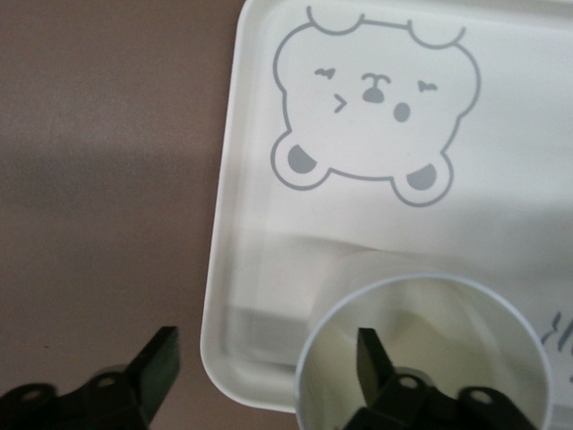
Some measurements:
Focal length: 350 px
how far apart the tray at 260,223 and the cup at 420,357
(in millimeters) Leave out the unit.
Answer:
106
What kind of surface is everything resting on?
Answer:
A plain brown surface
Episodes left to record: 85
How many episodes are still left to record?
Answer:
85 episodes
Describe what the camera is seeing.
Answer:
A white cup sits on a white tray printed with a grey cartoon bear face, on a brown surface, with two black gripper fingers at the bottom of the view.
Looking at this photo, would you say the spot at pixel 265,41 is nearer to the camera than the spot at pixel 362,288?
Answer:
no
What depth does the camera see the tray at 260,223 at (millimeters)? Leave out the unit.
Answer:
183
